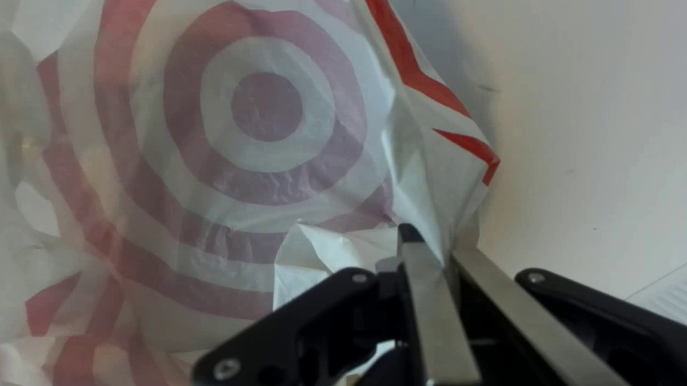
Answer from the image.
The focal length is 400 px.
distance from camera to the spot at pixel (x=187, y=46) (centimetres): 25.2
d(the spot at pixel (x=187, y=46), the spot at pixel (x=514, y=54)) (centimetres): 20.2
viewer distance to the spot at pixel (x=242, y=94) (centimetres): 26.6
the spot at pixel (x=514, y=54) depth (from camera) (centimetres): 24.7
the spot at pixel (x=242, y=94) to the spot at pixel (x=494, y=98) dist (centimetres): 16.3
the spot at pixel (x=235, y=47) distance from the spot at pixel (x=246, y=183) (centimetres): 8.9
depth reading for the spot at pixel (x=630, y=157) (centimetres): 26.0
